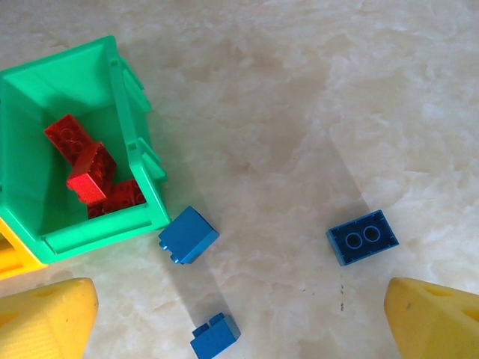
Is advancing the gripper 6cm too little to take its fingertips up to the orange-yellow bin at (11, 262)? Answer: Yes.
Seen from the wrist camera, is moving the orange-yellow bin at (11, 262) toward the green bin at (143, 160) a move to the right or to the left? Answer: Right.
Which way in the image, up or down, should the robot move the green bin at (143, 160) to put it at the orange-yellow bin at (11, 262)? Answer: Down.
